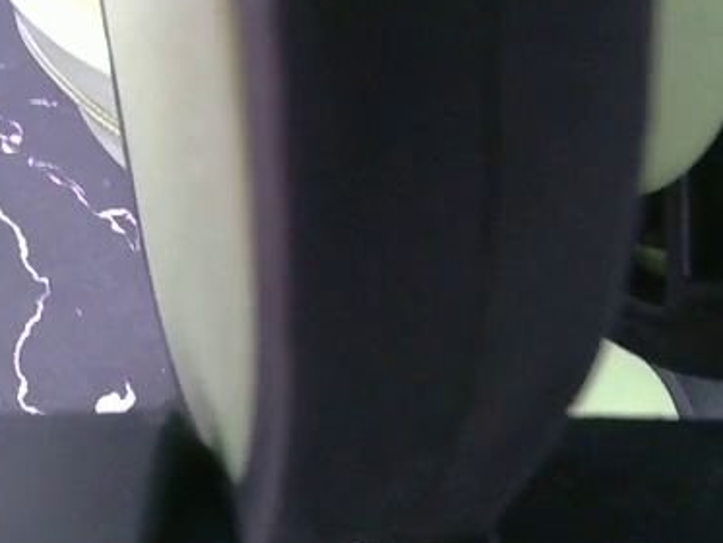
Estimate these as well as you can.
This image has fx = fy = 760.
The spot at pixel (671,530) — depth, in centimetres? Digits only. 3.3
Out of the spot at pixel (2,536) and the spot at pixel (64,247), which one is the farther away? spot at pixel (64,247)
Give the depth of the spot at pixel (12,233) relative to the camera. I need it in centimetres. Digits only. 26.2
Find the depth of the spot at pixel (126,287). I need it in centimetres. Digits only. 24.8
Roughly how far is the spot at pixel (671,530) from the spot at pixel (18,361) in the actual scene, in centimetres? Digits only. 23.8
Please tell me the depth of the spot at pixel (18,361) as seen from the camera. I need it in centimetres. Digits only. 23.7
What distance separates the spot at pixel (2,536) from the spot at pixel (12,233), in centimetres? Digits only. 25.5
